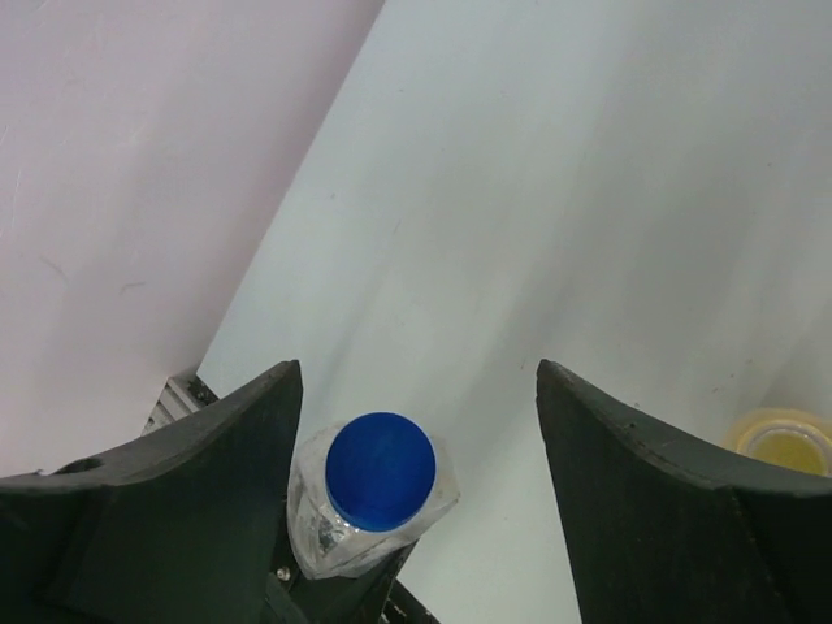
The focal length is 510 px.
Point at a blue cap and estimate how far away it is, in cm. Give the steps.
Location: (380, 458)
Edges: (338, 512), (421, 429)
Span in pixels = sqrt((421 - 338)^2 + (512 - 429)^2) = 117 px
True span: about 3.1 cm
Distance from the camera = focal length * true span / span in pixels = 510 * 3.1 / 117 = 13.5 cm
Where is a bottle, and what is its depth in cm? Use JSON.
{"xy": [371, 481], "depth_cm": 13.6}
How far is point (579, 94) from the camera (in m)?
0.52
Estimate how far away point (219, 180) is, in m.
0.75
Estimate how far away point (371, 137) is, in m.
0.70
